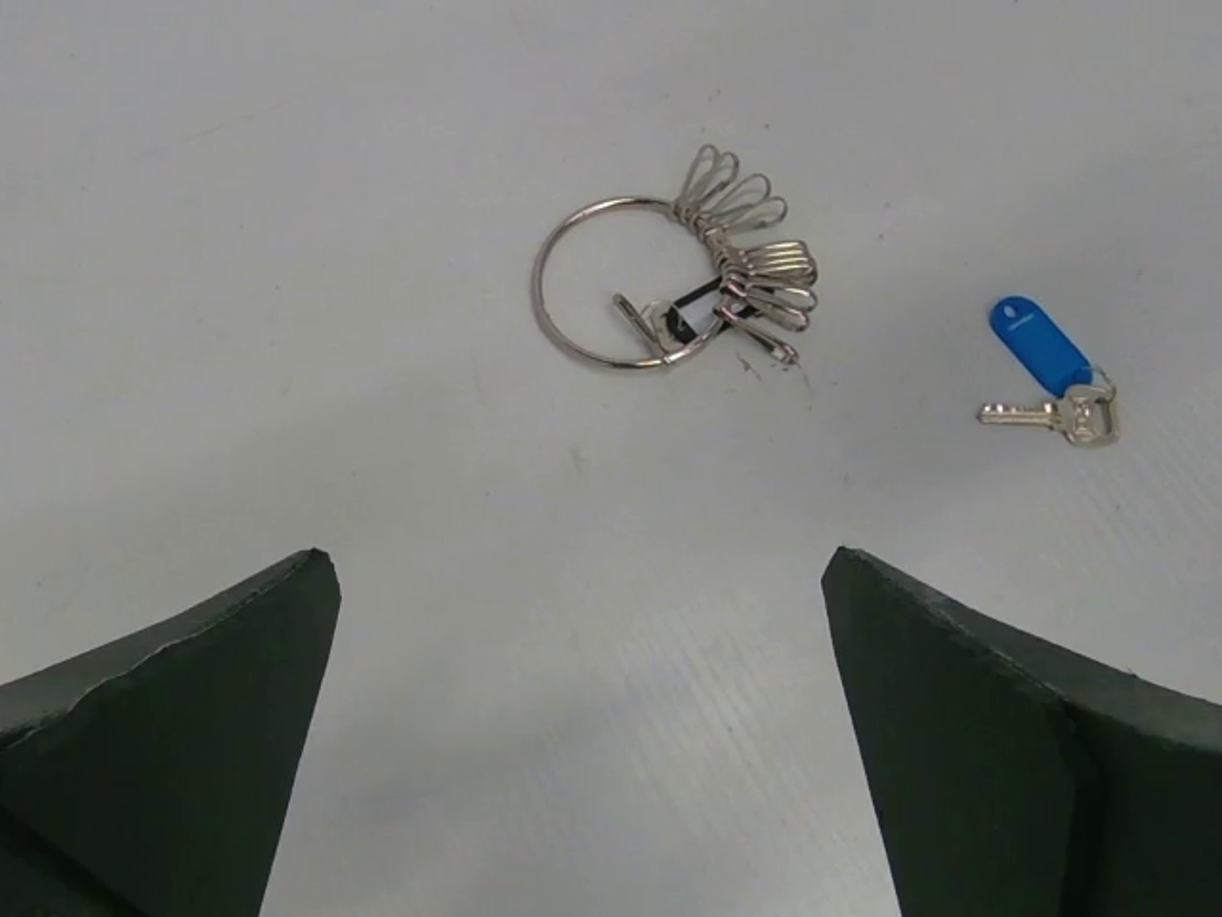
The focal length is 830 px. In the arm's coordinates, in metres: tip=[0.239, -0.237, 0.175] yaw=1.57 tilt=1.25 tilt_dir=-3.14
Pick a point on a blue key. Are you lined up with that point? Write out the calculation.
Blue key: at (1030, 333)
Spot straight below the gripper: (594, 678)
Offset right in the picture ≈ 0.175 m
Offset up in the picture ≈ 0.135 m
Picture right, in the arm's axes = (cos(yaw), sin(yaw)) = (cos(1.57), sin(1.57)) = (0.001, 1.000)
Picture up, in the arm's axes = (-sin(yaw), cos(yaw)) = (-1.000, 0.001)
Move = offset right × picture right + offset up × picture up = 0.175 × (0.001, 1.000) + 0.135 × (-1.000, 0.001) = (-0.135, 0.175) m
Goal = tip + move = (0.239, -0.237) + (-0.135, 0.175) = (0.104, -0.062) m
Distance to move = √((-0.135)² + 0.175²) = 0.221 m
Lined up (within 0.02 m)? 0.221 ≥ 0.02, so no
